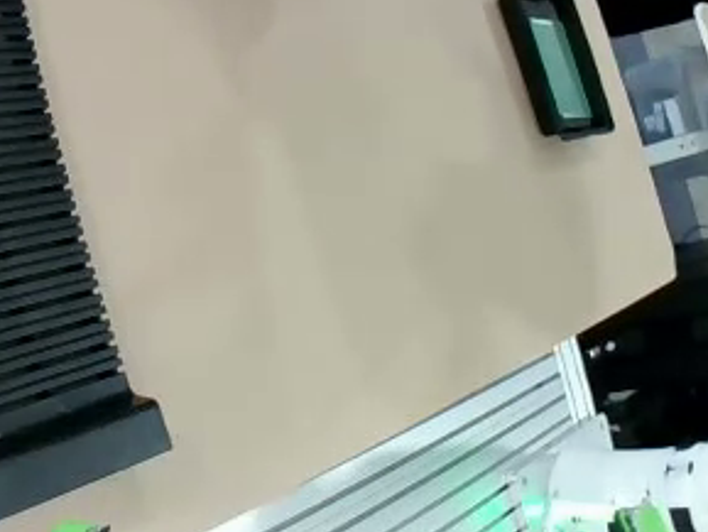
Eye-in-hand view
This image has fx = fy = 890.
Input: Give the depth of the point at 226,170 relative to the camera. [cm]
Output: 62.1 centimetres.
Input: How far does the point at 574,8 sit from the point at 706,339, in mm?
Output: 1400 millimetres.
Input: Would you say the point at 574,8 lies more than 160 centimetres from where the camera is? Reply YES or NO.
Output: NO.
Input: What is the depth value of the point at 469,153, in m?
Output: 0.840 metres.
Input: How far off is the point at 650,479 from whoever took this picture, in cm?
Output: 98.6 centimetres.
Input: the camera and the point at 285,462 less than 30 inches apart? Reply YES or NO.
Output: YES.
